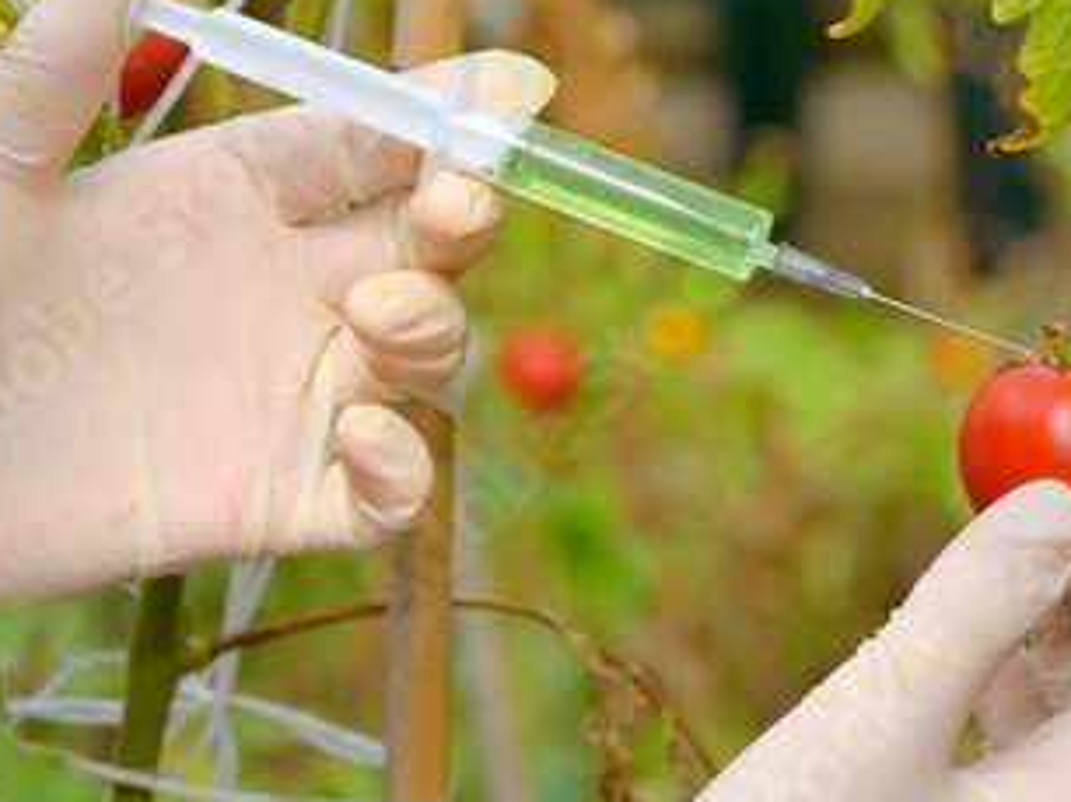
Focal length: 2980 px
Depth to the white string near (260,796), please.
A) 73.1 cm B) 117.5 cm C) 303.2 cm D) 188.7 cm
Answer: A
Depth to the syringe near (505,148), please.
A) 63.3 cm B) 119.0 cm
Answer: A
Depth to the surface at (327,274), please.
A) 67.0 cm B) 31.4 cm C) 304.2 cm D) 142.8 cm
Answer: A
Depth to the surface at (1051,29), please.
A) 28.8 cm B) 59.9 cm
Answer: B
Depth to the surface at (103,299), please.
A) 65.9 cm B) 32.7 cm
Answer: A
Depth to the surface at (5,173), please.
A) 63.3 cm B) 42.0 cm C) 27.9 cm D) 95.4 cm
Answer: A
